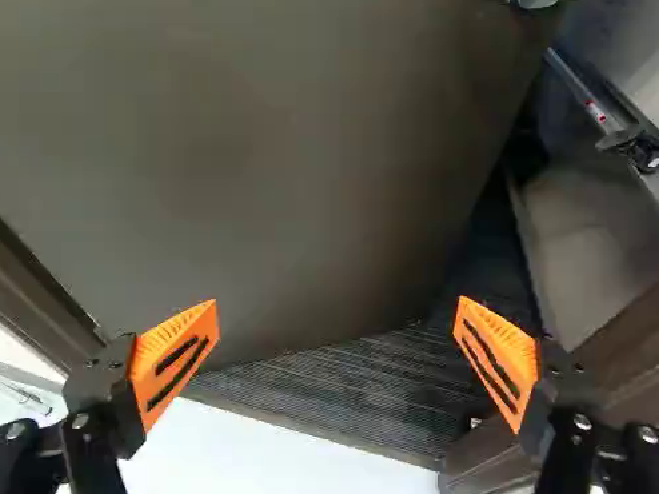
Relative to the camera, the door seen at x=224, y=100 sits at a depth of 17.4 inches.
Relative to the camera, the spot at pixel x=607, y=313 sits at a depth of 36.9 inches.
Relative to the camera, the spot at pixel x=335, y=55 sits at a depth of 17.3 inches.
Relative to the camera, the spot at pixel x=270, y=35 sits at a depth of 15.7 inches.
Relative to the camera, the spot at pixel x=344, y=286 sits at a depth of 33.9 inches.
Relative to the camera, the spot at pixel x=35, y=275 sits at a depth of 22.2 inches.
